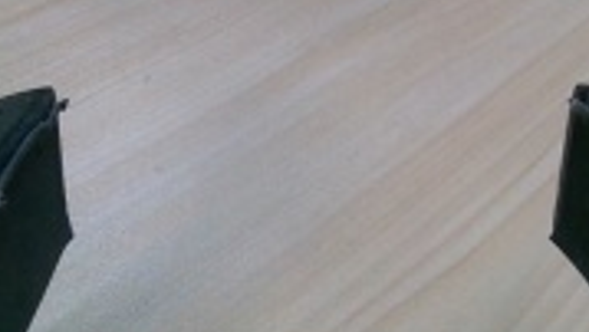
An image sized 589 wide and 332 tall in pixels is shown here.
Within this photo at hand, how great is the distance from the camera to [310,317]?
0.161 m

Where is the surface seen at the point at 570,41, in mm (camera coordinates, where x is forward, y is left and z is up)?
(230, -87, 40)

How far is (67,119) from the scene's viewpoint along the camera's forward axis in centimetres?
16.1

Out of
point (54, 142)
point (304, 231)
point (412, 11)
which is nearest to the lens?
point (54, 142)

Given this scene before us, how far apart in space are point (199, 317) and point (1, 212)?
0.263ft

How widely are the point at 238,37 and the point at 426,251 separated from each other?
0.072 m

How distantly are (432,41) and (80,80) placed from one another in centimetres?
10.3

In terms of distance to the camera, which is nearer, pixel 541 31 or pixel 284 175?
pixel 284 175

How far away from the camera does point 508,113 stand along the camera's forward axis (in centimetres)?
20.7

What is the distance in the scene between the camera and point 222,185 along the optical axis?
0.548 ft

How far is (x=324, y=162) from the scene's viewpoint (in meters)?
0.179

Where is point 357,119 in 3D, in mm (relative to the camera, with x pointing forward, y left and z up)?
(188, -16, 12)

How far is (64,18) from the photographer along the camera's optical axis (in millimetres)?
172

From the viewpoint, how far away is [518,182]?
19.7 centimetres

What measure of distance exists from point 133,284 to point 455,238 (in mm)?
80

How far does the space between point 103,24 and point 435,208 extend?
9.5cm

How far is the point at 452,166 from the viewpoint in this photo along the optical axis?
192mm

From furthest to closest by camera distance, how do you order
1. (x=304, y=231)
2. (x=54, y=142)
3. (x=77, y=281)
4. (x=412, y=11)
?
(x=412, y=11) → (x=304, y=231) → (x=77, y=281) → (x=54, y=142)

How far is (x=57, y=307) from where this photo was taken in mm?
143

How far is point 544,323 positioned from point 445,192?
3.8cm

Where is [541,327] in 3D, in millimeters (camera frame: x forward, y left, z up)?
(179, -58, -38)

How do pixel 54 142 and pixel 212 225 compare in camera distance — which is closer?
pixel 54 142

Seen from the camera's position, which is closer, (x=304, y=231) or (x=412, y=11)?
(x=304, y=231)
